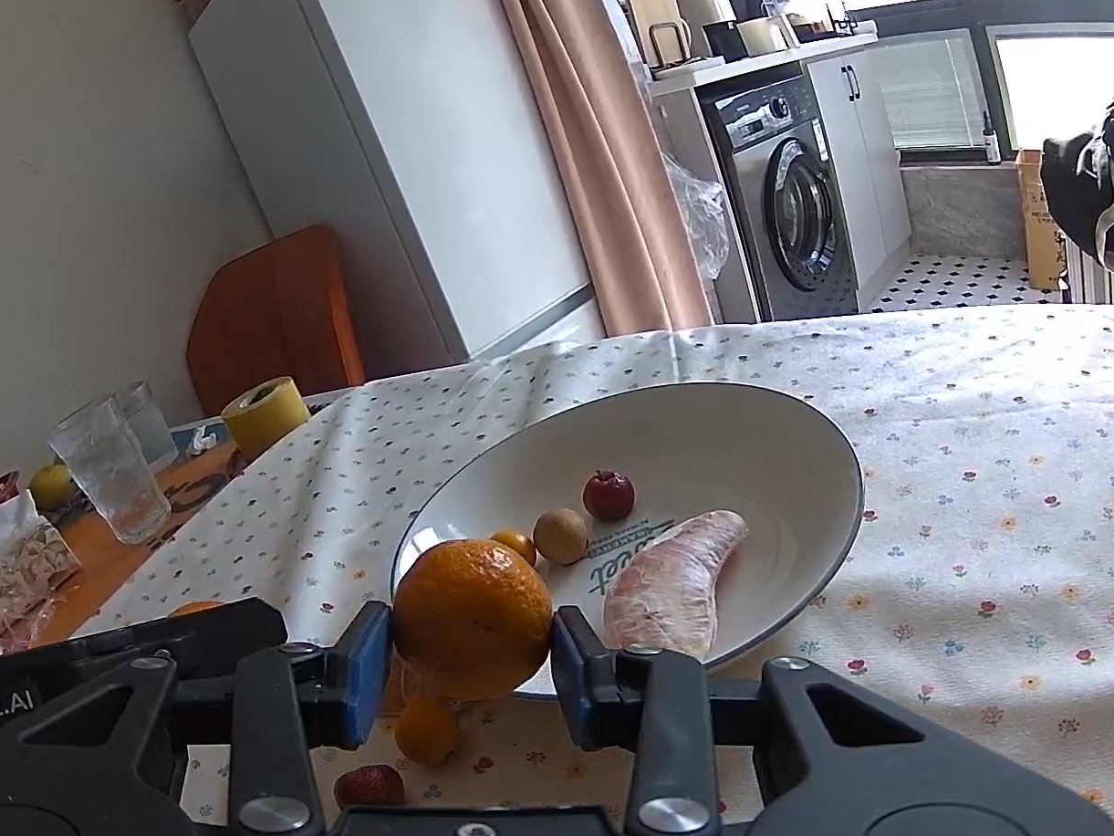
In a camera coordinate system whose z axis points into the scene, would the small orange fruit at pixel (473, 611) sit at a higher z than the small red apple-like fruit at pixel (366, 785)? no
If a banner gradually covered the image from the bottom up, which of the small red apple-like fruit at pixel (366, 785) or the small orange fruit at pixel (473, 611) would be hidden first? the small red apple-like fruit
